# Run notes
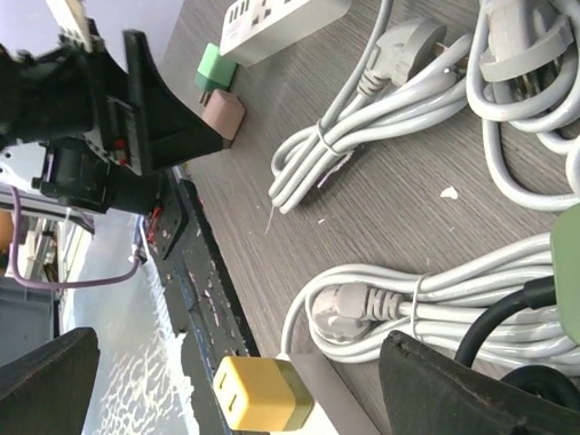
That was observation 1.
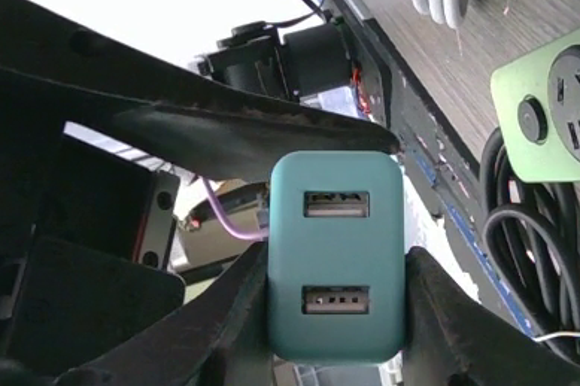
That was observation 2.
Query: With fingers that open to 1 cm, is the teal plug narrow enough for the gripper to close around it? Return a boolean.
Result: False
